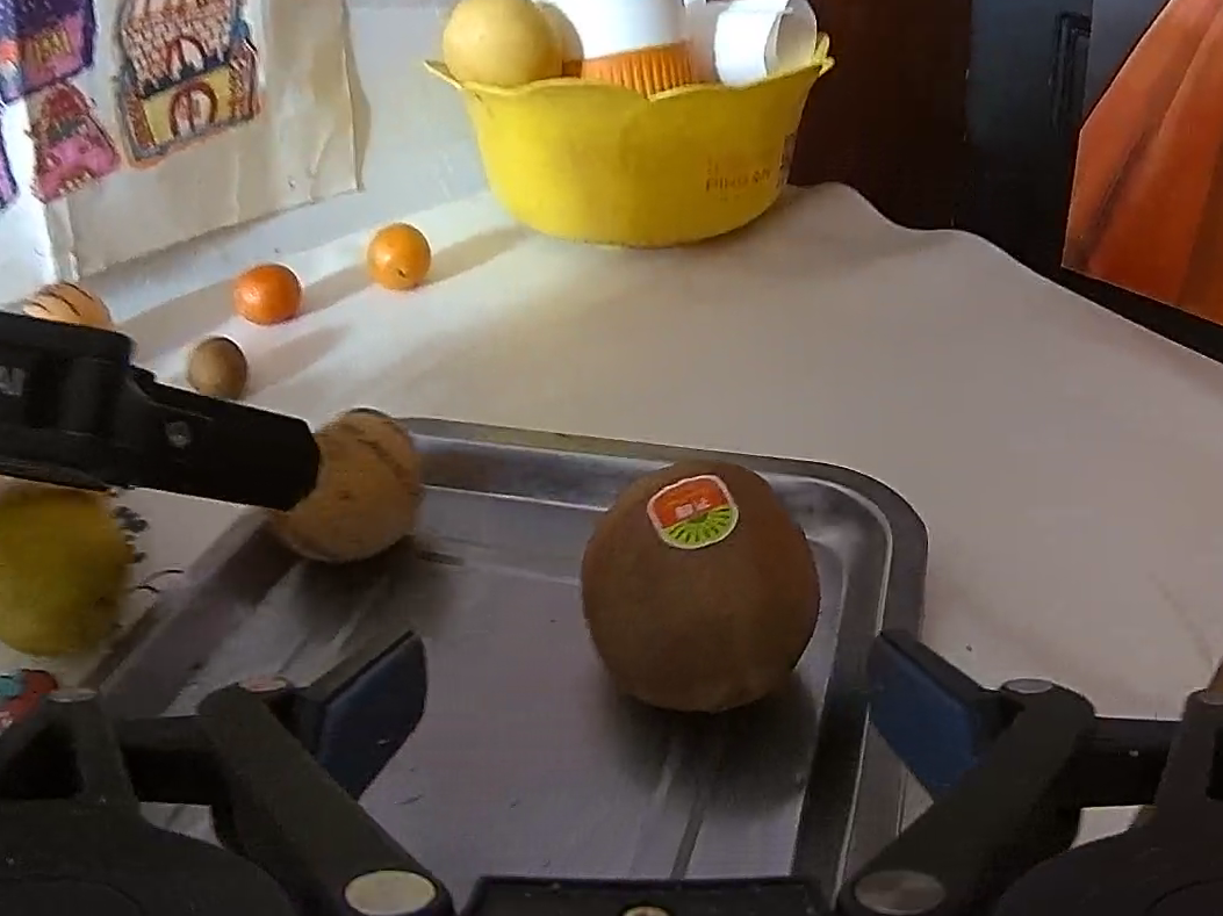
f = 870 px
1. Please work out how wide the sticker at pixel 693,513 is. Reply in plain English.
1.9 cm or so.
2. Now find how far the white-covered table at pixel 985,425 is from the sticker at pixel 693,513. Reply in plain English.
Looks like 17.0 cm.
3. Depth-wise, the white-covered table at pixel 985,425 or the sticker at pixel 693,513: which comes first? Reply in plain English.
The sticker is closer.
